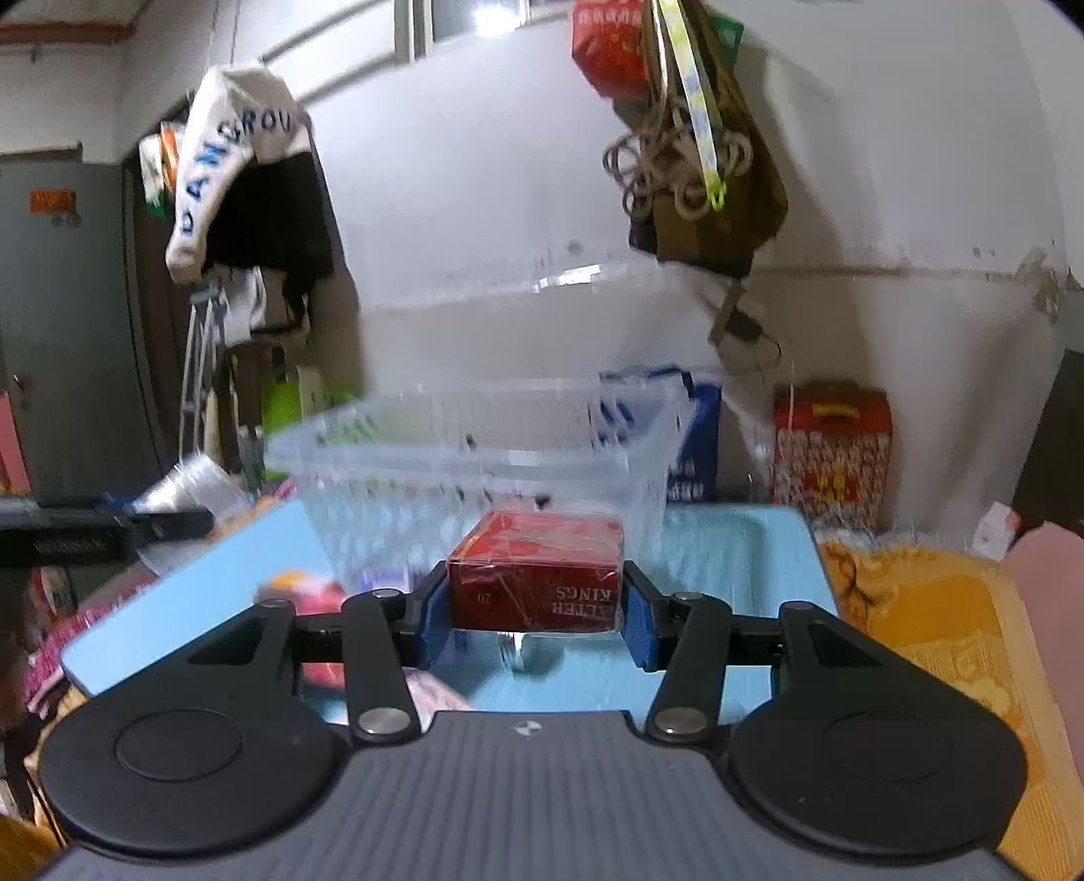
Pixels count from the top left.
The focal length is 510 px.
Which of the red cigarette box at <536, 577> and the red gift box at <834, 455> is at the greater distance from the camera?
I think the red gift box.
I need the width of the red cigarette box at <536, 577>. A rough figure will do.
Approximately 4 centimetres.
